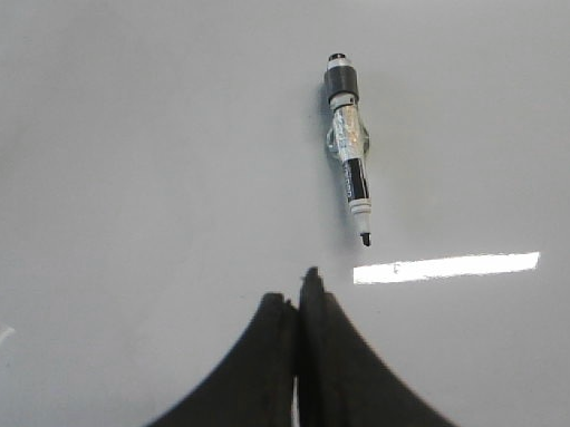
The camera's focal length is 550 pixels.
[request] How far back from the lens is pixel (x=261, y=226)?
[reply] Close to 38.5 centimetres.
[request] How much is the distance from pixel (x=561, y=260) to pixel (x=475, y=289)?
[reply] roughly 6.1 centimetres
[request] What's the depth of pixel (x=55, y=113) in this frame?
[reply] Approximately 41.4 centimetres.
